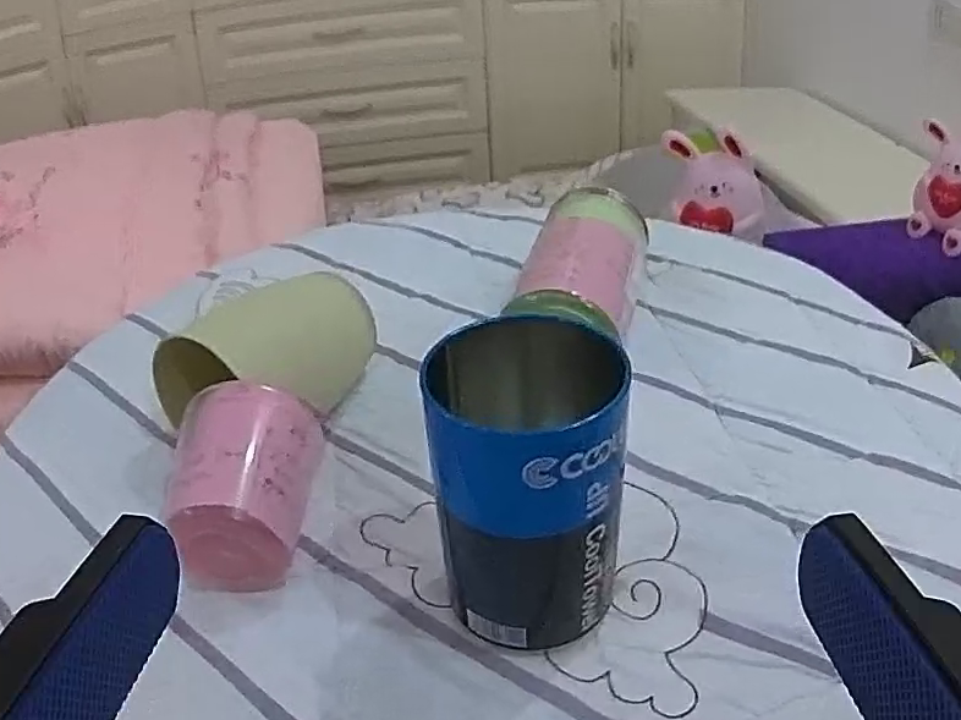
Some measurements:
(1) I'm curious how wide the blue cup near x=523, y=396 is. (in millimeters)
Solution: approx. 59 millimeters
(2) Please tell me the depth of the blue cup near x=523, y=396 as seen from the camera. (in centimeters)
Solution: approx. 26.8 centimeters
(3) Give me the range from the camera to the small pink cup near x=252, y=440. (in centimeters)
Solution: approx. 28.7 centimeters
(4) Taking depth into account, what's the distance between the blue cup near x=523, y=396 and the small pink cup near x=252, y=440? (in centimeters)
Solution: approx. 11.0 centimeters
